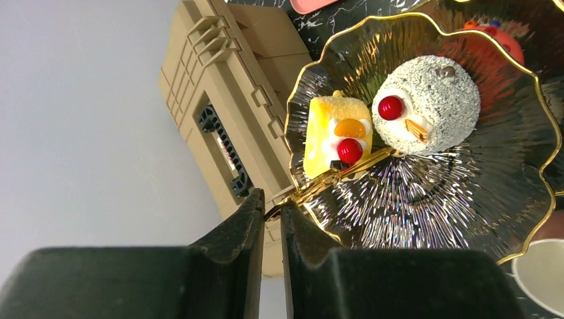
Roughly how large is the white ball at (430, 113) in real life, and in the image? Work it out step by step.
Real size ≈ 5.5 cm
Endpoints: (397, 67), (453, 145)
Size in the image = √((453 - 397)² + (145 - 67)²) = 96 px
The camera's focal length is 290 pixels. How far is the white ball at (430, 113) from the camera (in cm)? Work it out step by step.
Distance from the camera = focal length × real size / size in the image = 290 × 5.5 / 96 = 16.6 cm
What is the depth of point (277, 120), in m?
0.381
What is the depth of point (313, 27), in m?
0.501
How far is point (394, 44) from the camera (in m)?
0.166
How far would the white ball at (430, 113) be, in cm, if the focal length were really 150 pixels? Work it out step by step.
Distance from the camera = focal length × real size / size in the image = 150 × 5.5 / 96 = 8.6 cm
